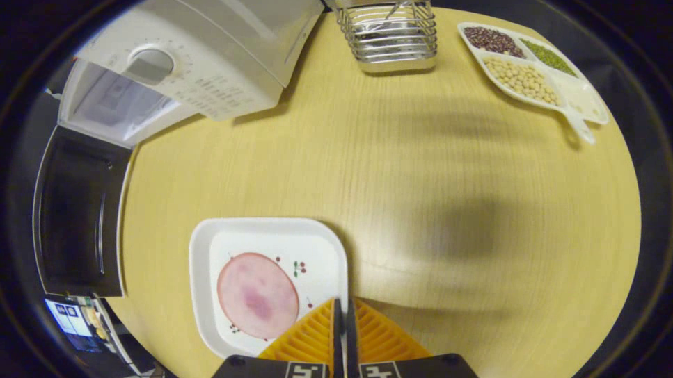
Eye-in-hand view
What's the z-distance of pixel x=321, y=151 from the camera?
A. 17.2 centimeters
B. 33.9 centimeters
A
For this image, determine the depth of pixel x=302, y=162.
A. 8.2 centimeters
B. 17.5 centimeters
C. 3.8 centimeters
B
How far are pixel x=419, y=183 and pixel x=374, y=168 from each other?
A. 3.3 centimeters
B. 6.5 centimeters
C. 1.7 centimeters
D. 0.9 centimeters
A
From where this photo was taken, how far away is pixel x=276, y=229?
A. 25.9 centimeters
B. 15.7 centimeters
B
